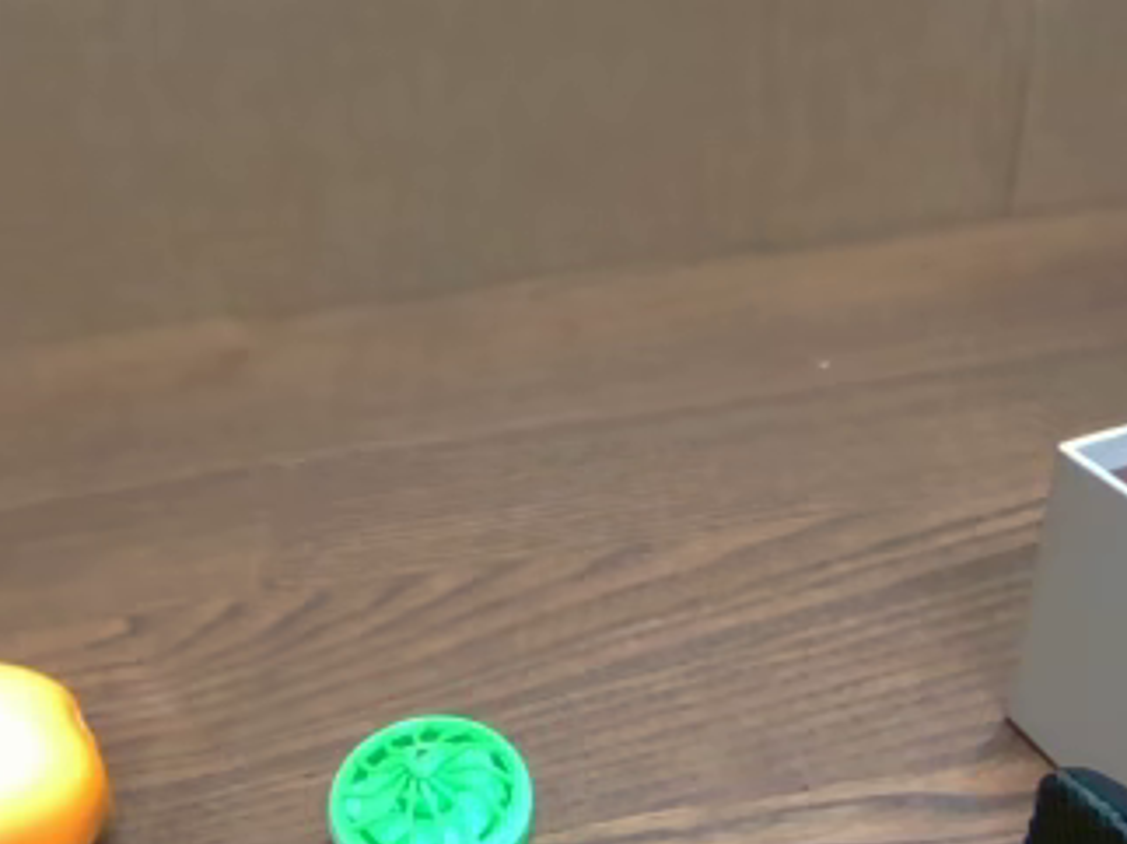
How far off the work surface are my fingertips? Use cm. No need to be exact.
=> 17 centimeters.
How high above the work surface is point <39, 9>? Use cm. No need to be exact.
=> 16 centimeters.
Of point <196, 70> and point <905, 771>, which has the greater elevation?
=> Point <196, 70>.
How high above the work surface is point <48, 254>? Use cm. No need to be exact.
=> 5 centimeters.
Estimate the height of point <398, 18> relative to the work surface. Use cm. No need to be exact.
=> 14 centimeters.
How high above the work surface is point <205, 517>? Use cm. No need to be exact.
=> 0 centimeters.
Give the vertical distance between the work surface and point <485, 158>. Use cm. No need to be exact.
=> 7 centimeters.
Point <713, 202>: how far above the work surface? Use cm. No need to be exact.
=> 3 centimeters.
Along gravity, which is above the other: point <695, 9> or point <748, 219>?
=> Point <695, 9>.
